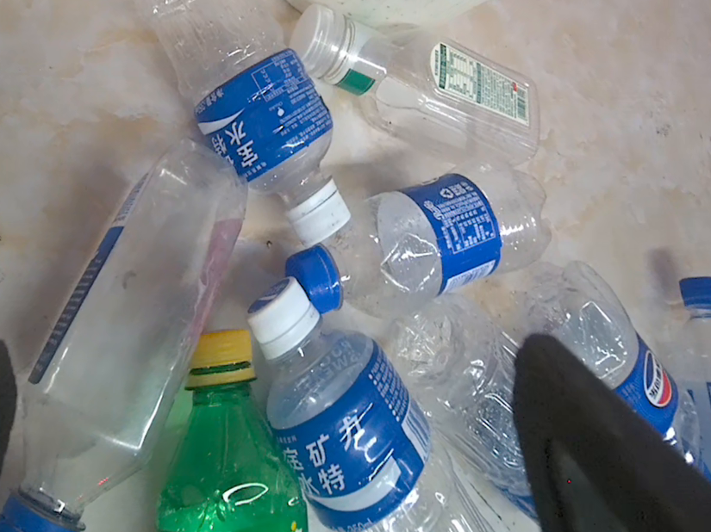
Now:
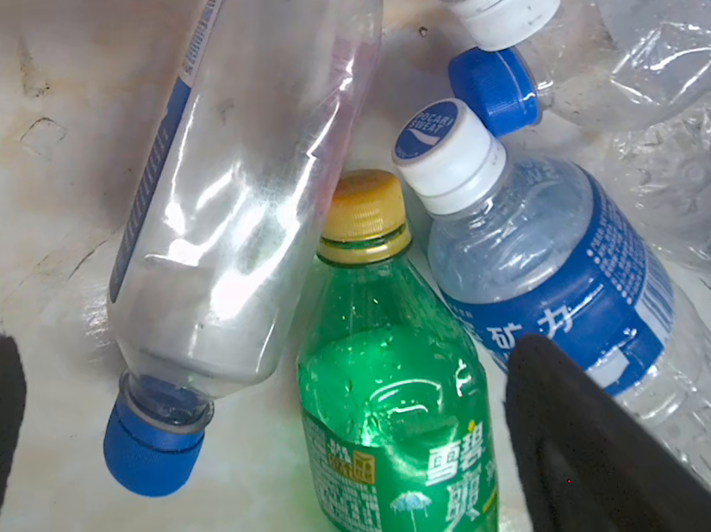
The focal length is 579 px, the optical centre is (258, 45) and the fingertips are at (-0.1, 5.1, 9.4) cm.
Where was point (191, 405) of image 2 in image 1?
[74, 506]
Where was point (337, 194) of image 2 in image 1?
[203, 333]
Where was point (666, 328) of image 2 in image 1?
[424, 449]
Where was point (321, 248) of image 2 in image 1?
[190, 372]
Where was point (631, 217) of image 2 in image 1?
[399, 370]
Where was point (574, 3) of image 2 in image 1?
[359, 221]
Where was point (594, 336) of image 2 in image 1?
[376, 445]
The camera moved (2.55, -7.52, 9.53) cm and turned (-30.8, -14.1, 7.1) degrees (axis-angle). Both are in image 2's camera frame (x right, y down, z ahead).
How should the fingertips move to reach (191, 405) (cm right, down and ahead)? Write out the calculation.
In image 1: (74, 506)
Lens distortion: small
Corrected for the turn = (74, 506) rotated by (30.8, 14.1, -7.1) degrees = (274, 123)
Parallax in y = 123 - 405 = -282 px
Pixels from centre = 123 - 45 = 78 px
Depth = (focal length · move down - pixels from centre · move ahead) / parallax = (579 · (-7.52) - 78 · 9.53) / (-282) = (-4354.08 - 743.34) / (-282) = -5097.42 / (-282) = 18.1 cm
Right of the camera ≈ -2.1 cm
Down from the camera ≈ 10.6 cm
Offset = (right, down, depth) - fingertips = (-2.1, 10.6, 18.1) - (-0.1, 5.1, 9.4) = (-2.0, 5.5, 8.7) cm
Between the fingers? no
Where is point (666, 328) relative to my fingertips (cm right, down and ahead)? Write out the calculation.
In image 1: (424, 449)
Lens distortion: small
Corrected for the turn = (424, 449) rotated by (30.8, 14.1, -7.1) degrees = (575, 76)
Parallax in y = 76 - 328 = -252 px
Pixels from centre = 76 - 45 = 31 px
Depth = (focal length · move down - pixels from centre · move ahead) / parallax = (579 · (-7.52) - 31 · 9.53) / (-252) = (-4354.08 - 295.43) / (-252) = -4649.51 / (-252) = 18.5 cm
Right of the camera ≈ 13.1 cm
Down from the camera ≈ 8.4 cm
Offset = (right, down, depth) - fingertips = (13.1, 8.4, 18.5) - (-0.1, 5.1, 9.4) = (13.2, 3.3, 9.1) cm
Between the fingers? no
